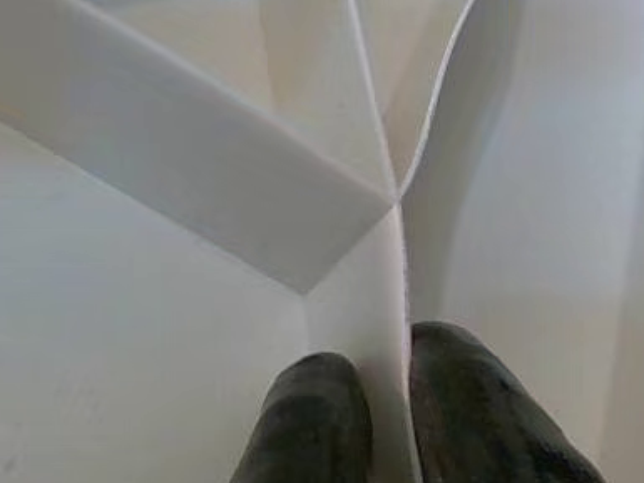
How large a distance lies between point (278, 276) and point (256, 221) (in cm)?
1.2

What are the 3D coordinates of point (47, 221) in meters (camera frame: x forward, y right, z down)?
(0.112, -0.045, -0.003)

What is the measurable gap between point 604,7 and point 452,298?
0.292 ft

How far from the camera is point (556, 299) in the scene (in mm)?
122

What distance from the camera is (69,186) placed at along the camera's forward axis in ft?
0.377

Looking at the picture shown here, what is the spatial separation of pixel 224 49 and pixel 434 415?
0.306 feet

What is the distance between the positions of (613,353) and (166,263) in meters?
0.078

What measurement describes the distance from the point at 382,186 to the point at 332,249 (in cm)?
1.3

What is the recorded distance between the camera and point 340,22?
0.116 meters

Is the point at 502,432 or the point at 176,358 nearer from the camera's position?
the point at 502,432

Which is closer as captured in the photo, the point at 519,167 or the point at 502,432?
the point at 502,432

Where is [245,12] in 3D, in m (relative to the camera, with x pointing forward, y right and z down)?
(0.145, -0.016, -0.048)

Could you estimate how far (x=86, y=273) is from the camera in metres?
0.110

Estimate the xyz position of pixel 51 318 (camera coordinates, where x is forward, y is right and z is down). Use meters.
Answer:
(0.106, -0.043, 0.012)

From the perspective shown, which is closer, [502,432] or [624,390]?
[502,432]

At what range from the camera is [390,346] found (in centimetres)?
9.0

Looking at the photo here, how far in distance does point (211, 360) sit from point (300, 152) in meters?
0.037

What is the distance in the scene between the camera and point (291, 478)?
0.065 meters

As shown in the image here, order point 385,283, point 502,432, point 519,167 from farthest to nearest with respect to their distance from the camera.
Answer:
point 519,167 → point 385,283 → point 502,432

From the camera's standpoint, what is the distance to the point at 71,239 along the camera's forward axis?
11.2cm

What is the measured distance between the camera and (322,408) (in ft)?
0.248

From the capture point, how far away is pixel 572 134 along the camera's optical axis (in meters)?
0.143

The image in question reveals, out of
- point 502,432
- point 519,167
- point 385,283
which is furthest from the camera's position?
point 519,167
